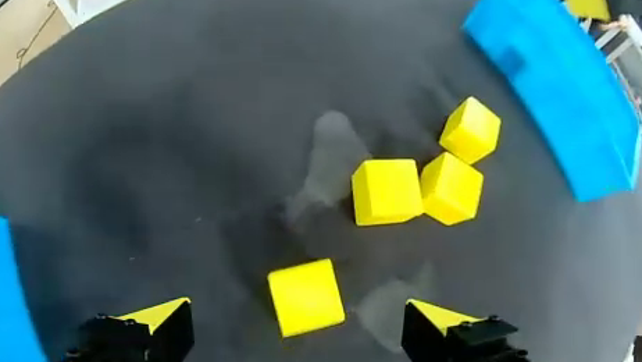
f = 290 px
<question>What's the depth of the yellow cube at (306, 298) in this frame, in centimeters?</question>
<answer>12.8cm.</answer>
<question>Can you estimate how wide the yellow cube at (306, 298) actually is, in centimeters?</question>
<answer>3.0cm.</answer>
